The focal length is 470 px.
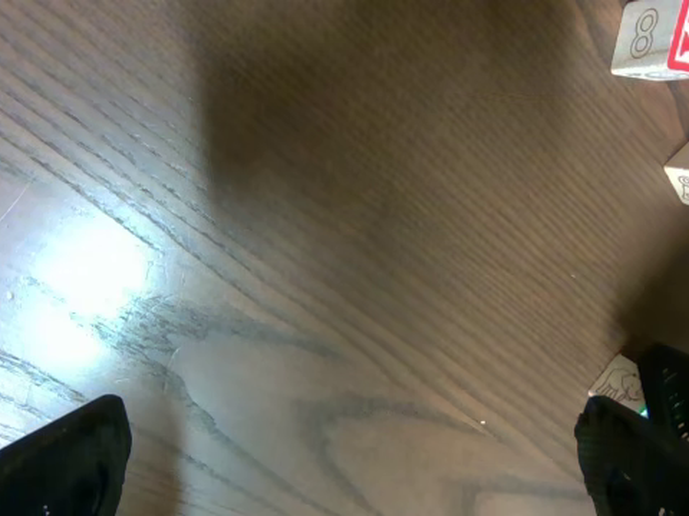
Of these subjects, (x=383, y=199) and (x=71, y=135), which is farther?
(x=383, y=199)

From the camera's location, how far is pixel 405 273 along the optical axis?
0.221 meters

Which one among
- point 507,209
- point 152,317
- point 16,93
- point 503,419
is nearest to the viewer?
point 16,93

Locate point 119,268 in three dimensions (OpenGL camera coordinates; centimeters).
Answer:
(-9.2, -0.4, -19.0)

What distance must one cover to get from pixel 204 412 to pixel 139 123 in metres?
0.131

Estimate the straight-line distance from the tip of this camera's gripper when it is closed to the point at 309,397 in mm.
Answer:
139

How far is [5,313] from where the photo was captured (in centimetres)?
18.5

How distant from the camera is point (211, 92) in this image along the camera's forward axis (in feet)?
0.586

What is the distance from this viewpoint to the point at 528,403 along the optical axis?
26.4cm

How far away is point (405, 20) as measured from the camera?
0.187m

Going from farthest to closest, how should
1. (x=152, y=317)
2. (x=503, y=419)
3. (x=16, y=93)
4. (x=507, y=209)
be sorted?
(x=503, y=419) → (x=507, y=209) → (x=152, y=317) → (x=16, y=93)

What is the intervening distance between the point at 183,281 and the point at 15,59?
98 millimetres

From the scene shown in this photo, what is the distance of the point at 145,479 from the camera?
222mm

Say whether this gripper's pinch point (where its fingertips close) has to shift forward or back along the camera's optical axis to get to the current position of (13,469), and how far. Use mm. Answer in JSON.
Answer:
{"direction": "back", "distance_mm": 30}

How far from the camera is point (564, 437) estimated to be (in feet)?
0.916

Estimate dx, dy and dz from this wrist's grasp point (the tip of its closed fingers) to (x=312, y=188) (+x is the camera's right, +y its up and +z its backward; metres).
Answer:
(-0.014, 0.064, -0.103)

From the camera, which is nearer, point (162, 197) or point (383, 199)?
point (162, 197)

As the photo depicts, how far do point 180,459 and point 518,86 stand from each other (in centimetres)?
23.4

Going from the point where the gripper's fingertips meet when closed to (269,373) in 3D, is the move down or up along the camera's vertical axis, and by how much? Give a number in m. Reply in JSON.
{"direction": "down", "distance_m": 0.020}

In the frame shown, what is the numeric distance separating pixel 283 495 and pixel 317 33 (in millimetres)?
222

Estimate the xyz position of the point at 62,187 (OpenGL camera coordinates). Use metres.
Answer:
(-0.107, 0.027, -0.177)

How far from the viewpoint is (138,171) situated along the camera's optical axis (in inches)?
7.13

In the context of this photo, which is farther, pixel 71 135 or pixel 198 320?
pixel 198 320

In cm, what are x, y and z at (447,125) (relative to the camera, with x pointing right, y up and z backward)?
(4.5, 5.8, -20.4)

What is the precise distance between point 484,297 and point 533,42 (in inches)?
4.71

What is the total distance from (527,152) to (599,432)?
0.160m

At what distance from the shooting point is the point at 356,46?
186mm
